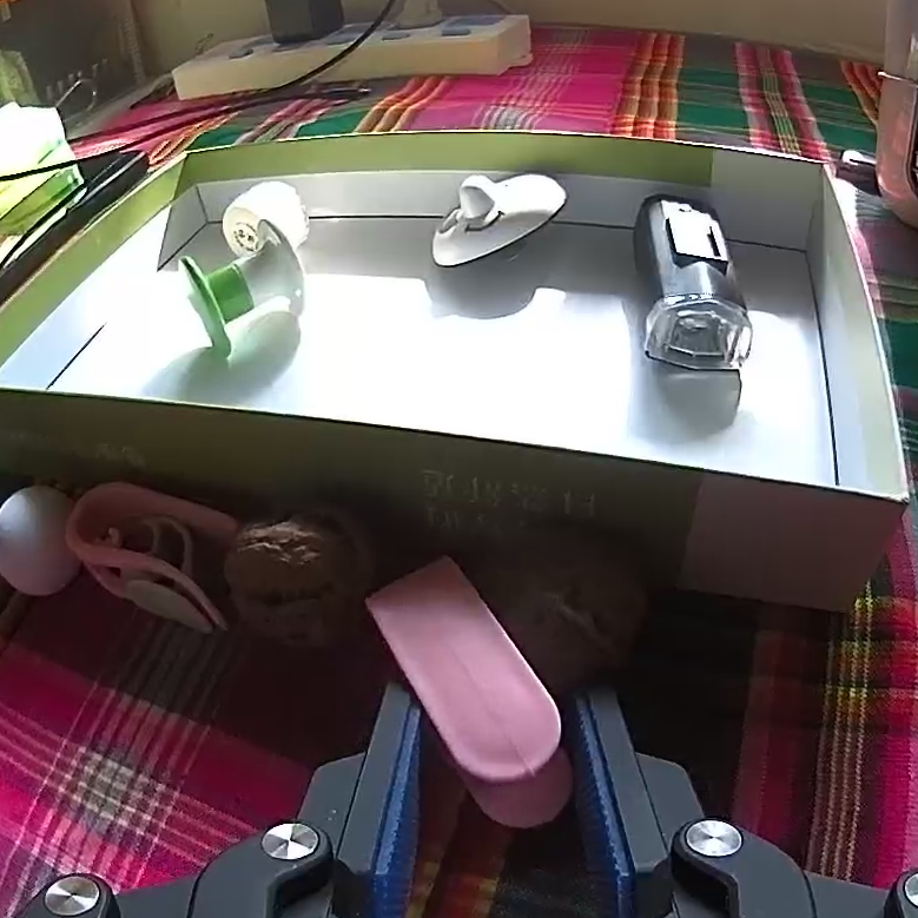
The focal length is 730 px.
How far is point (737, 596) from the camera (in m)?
0.140
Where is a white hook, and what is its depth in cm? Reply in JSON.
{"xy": [483, 210], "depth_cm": 20.8}
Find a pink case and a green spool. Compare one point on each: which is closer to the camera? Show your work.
Pink case: at (467, 684), depth ≈ 11.2 cm
Green spool: at (237, 295), depth ≈ 19.4 cm
Depths: 11.2 < 19.4
Closer to the camera: pink case
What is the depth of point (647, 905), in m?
0.070
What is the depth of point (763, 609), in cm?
13.9
